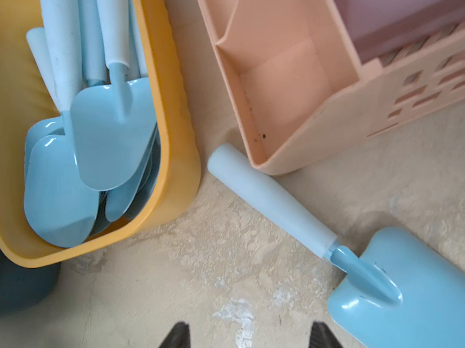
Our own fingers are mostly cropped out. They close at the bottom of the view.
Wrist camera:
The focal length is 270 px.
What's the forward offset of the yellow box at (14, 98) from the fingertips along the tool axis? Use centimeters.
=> 18.9cm
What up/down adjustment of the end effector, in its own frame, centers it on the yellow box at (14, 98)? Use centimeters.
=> up by 4.8cm
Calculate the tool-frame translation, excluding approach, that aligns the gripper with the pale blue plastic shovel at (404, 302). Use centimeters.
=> right by 9.0cm, down by 3.7cm
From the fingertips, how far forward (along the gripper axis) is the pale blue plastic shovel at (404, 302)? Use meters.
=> 0.052m
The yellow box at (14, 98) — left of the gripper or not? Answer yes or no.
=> yes
